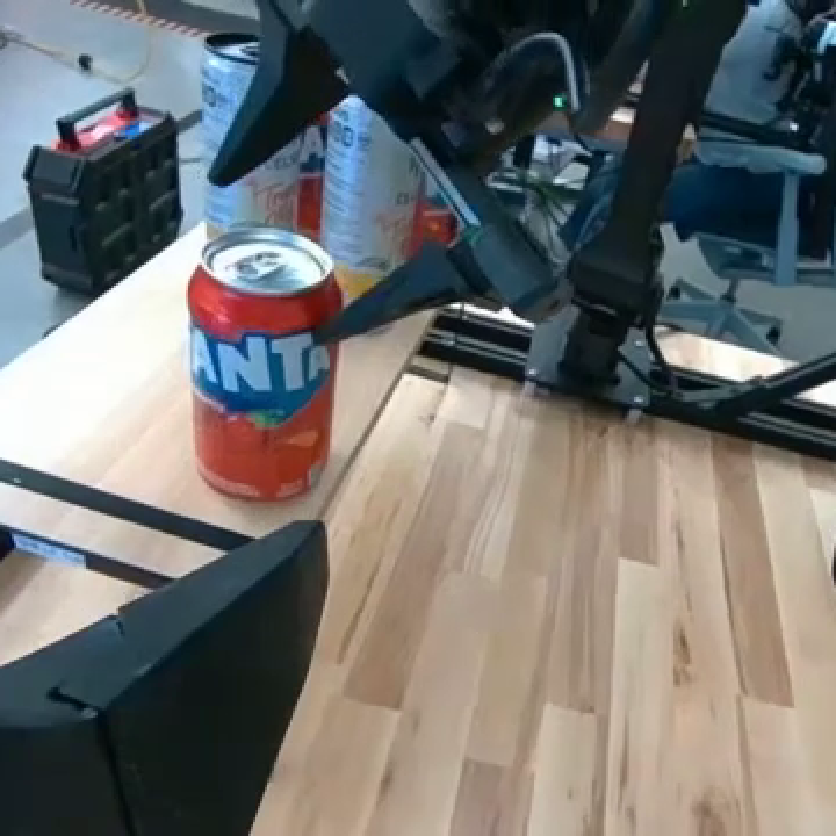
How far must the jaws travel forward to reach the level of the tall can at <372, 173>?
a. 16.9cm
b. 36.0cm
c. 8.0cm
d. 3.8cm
b. 36.0cm
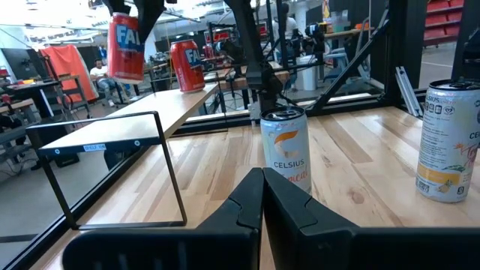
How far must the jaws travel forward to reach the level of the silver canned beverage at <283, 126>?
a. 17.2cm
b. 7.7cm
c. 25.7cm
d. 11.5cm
a. 17.2cm
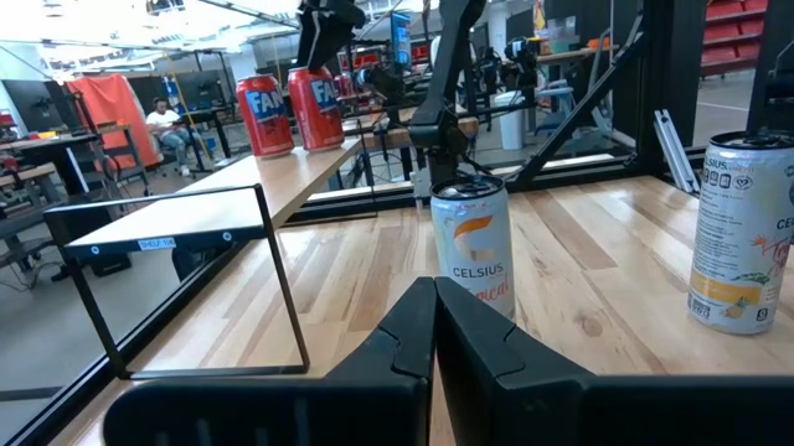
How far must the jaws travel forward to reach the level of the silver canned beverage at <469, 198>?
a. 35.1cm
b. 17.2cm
b. 17.2cm
